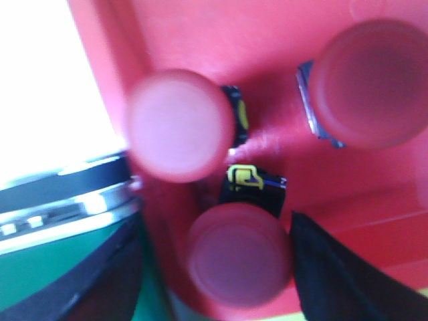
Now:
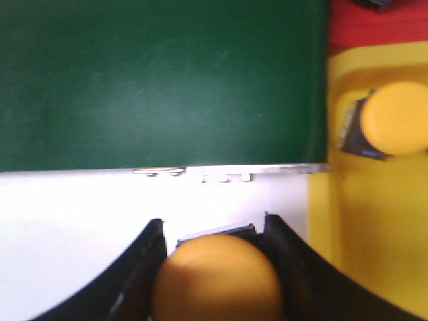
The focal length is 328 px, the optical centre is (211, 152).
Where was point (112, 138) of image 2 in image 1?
out of view
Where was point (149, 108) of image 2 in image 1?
out of view
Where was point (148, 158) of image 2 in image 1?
out of view
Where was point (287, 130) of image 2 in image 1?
out of view
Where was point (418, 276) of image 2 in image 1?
out of view
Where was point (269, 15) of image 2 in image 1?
out of view
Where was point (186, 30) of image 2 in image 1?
out of view
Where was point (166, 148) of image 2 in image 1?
out of view
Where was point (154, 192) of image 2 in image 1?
out of view
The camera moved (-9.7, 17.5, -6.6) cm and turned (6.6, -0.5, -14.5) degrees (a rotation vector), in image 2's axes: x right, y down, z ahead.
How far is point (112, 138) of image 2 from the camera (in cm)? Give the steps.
In image 1: out of view, so can't triangulate
Depth by eye ≈ 20.0 cm
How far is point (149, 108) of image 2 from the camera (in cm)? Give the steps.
In image 1: out of view, so can't triangulate
Depth by eye ≈ 19.7 cm
